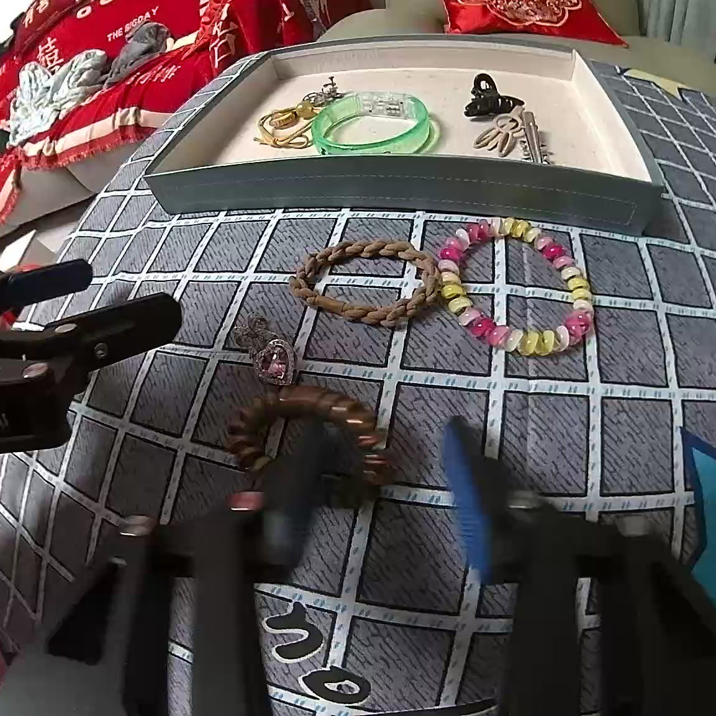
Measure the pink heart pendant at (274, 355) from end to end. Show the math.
Actual size ≈ 1.8 cm
Edges: (270, 383), (278, 339)
Size in the image = √((278 - 270)² + (383 - 339)²) = 45 px
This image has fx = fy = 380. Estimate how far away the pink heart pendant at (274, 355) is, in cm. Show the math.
Depth = focal length · actual size / size in the image = 380 · 1.8 / 45 = 15.2 cm
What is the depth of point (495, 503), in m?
0.078
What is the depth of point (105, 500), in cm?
12.7
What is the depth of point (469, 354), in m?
0.143
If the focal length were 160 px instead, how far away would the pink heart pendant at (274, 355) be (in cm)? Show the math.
Depth = focal length · actual size / size in the image = 160 · 1.8 / 45 = 6.4 cm
